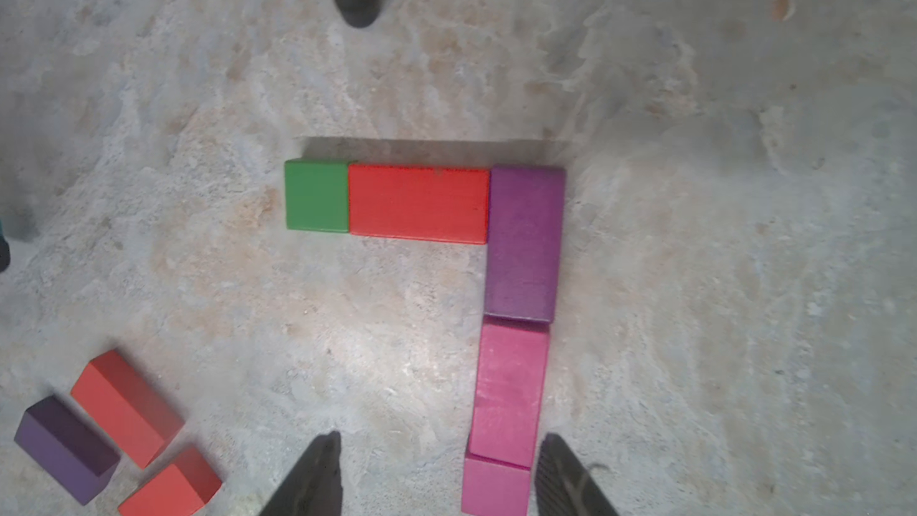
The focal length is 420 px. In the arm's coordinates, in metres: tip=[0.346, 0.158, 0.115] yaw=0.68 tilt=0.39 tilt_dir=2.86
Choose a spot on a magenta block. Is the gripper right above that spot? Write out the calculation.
Magenta block: at (496, 483)
Where the gripper would land: (487, 305)
Gap right in the image ≈ 0.006 m
Gap up in the image ≈ -0.079 m
Image right, in the arm's axes = (cos(yaw), sin(yaw)) = (cos(0.68), sin(0.68)) = (0.778, 0.629)
Image up, in the arm's axes = (-sin(yaw), cos(yaw)) = (-0.629, 0.778)
Move = gap right × image right + gap up × image up = 0.006 × (0.778, 0.629) + (-0.079) × (-0.629, 0.778) = (0.054, -0.058) m
Target = tip + move = (0.346, 0.158) + (0.054, -0.058) = (0.400, 0.100) m
Distance to move = √(0.054² + (-0.058)²) = 0.079 m
Lined up (within 0.02 m)? 0.079 ≥ 0.02, so no
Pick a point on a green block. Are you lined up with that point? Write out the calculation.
Green block: at (318, 179)
Where the gripper would land: (487, 305)
Gap right in the image ≈ -0.076 m
Gap up in the image ≈ 0.049 m
Image right, in the arm's axes = (cos(yaw), sin(yaw)) = (cos(0.68), sin(0.68)) = (0.778, 0.629)
Image up, in the arm's axes = (-sin(yaw), cos(yaw)) = (-0.629, 0.778)
Move = gap right × image right + gap up × image up = -0.076 × (0.778, 0.629) + 0.049 × (-0.629, 0.778) = (-0.090, -0.010) m
Target = tip + move = (0.346, 0.158) + (-0.090, -0.010) = (0.256, 0.148) m
Distance to move = √((-0.090)² + (-0.010)²) = 0.091 m
Lined up (within 0.02 m)? 0.091 ≥ 0.02, so no
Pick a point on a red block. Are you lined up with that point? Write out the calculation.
Red block: at (405, 202)
Where the gripper would land: (487, 305)
Gap right in the image ≈ -0.036 m
Gap up in the image ≈ 0.041 m
Image right, in the arm's axes = (cos(yaw), sin(yaw)) = (cos(0.68), sin(0.68)) = (0.778, 0.629)
Image up, in the arm's axes = (-sin(yaw), cos(yaw)) = (-0.629, 0.778)
Move = gap right × image right + gap up × image up = -0.036 × (0.778, 0.629) + 0.041 × (-0.629, 0.778) = (-0.054, 0.009) m
Target = tip + move = (0.346, 0.158) + (-0.054, 0.009) = (0.292, 0.167) m
Distance to move = √((-0.054)² + 0.009²) = 0.055 m
Lined up (within 0.02 m)? 0.055 ≥ 0.02, so no
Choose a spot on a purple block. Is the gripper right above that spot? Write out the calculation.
Purple block: at (56, 439)
Where the gripper would land: (487, 305)
Gap right in the image ≈ -0.266 m
Gap up in the image ≈ -0.104 m
Image right, in the arm's axes = (cos(yaw), sin(yaw)) = (cos(0.68), sin(0.68)) = (0.778, 0.629)
Image up, in the arm's axes = (-sin(yaw), cos(yaw)) = (-0.629, 0.778)
Move = gap right × image right + gap up × image up = -0.266 × (0.778, 0.629) + (-0.104) × (-0.629, 0.778) = (-0.142, -0.248) m
Target = tip + move = (0.346, 0.158) + (-0.142, -0.248) = (0.204, -0.090) m
Distance to move = √((-0.142)² + (-0.248)²) = 0.286 m
Lined up (within 0.02 m)? 0.286 ≥ 0.02, so no
